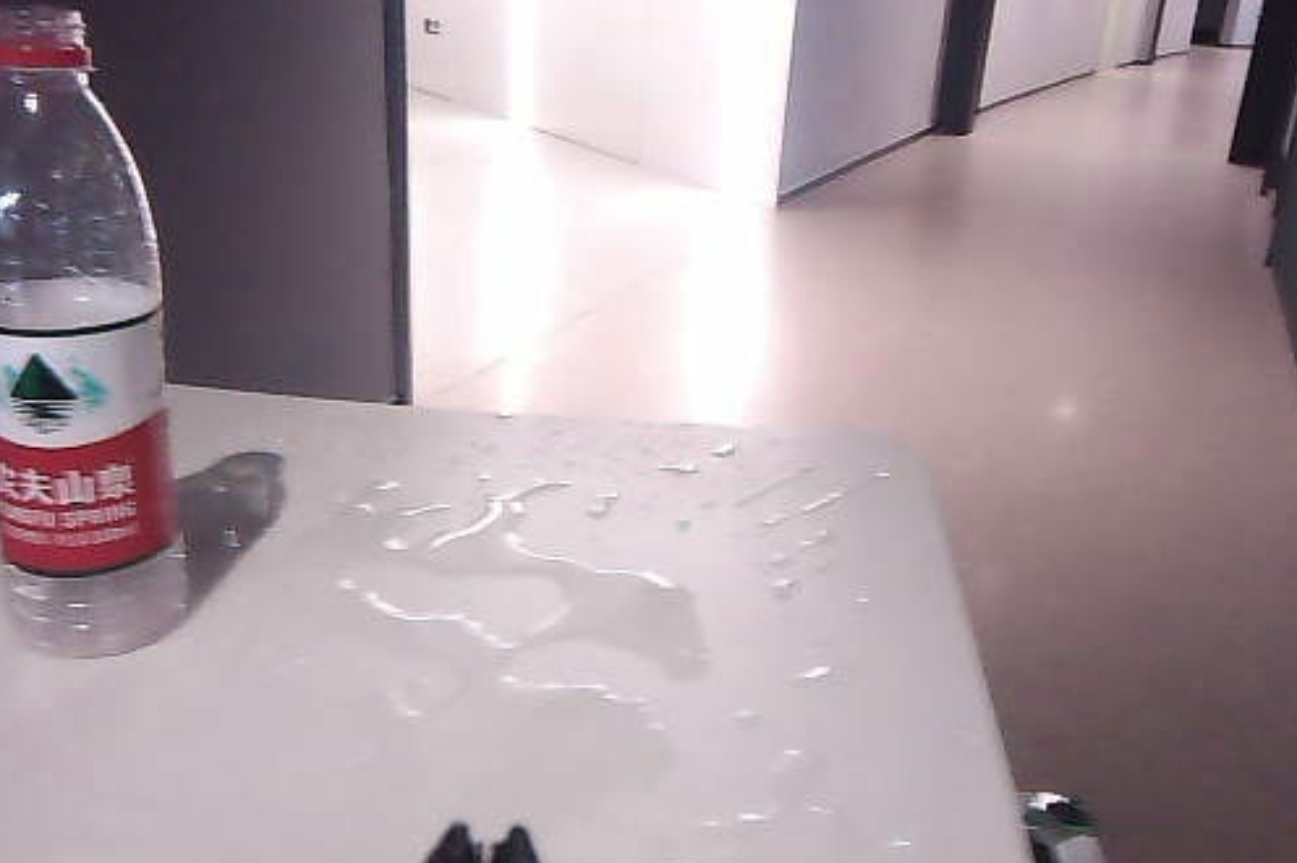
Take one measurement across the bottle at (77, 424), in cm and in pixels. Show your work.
Actual size ≈ 22.8 cm
Edge pixels: (26, 10), (106, 651)
Size in the image = √((106 − 26)² + (651 − 10)²) = 646 px
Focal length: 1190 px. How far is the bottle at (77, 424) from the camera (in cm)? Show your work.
Distance from the camera = focal length × actual size ÷ size in the image = 1190 × 22.8 ÷ 646 = 42.0 cm
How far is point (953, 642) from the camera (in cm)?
49.4
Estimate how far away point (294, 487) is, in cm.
60.1
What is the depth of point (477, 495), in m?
0.602
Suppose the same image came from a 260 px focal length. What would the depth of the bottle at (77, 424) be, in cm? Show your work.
Distance from the camera = focal length × actual size ÷ size in the image = 260 × 22.8 ÷ 646 = 9.2 cm
